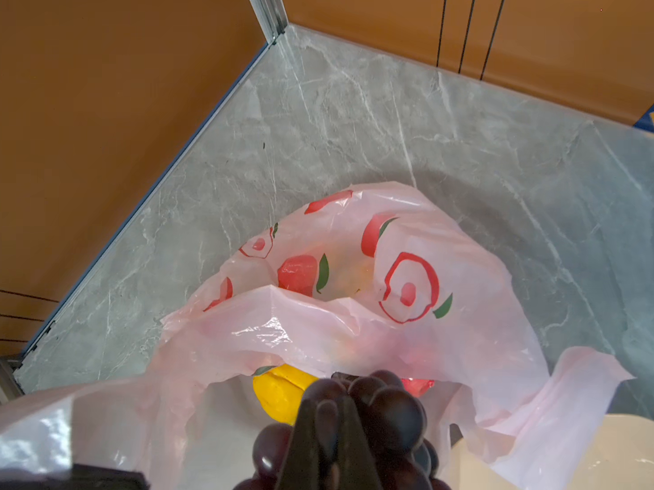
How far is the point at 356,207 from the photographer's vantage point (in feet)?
1.054

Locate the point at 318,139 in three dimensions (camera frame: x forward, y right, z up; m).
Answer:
(0.468, -0.014, 0.155)

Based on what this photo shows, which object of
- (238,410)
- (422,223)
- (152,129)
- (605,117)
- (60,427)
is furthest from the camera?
(152,129)

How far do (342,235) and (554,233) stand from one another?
250 millimetres

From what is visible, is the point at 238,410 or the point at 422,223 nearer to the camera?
the point at 422,223

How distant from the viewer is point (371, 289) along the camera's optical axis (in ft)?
0.726

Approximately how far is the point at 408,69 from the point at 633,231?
14.06 inches

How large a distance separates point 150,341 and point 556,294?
50.7 centimetres

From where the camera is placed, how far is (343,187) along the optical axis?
42.9 centimetres

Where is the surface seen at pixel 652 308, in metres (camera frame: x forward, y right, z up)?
(0.299, 0.333, -0.061)

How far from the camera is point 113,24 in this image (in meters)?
0.416

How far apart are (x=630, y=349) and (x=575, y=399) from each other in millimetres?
194

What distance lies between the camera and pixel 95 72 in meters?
0.424

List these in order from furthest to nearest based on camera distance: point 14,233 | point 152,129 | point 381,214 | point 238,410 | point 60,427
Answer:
1. point 152,129
2. point 14,233
3. point 238,410
4. point 381,214
5. point 60,427

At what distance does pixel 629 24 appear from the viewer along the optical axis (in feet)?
1.016

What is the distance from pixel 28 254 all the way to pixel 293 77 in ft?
1.597

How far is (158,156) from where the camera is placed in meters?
0.548

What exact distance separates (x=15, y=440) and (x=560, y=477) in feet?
0.881

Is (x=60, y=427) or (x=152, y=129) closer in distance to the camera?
(x=60, y=427)

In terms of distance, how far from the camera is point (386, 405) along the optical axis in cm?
9.4

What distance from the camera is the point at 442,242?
0.209 m

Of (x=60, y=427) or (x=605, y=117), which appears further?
(x=605, y=117)

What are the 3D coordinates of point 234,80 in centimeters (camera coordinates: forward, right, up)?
(60.3, -18.4, 30.8)
